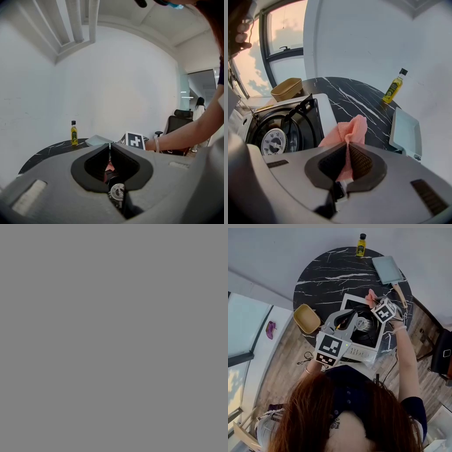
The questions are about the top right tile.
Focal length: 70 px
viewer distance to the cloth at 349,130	11 cm.
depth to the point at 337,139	11 cm.
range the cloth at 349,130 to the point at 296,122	11 cm.
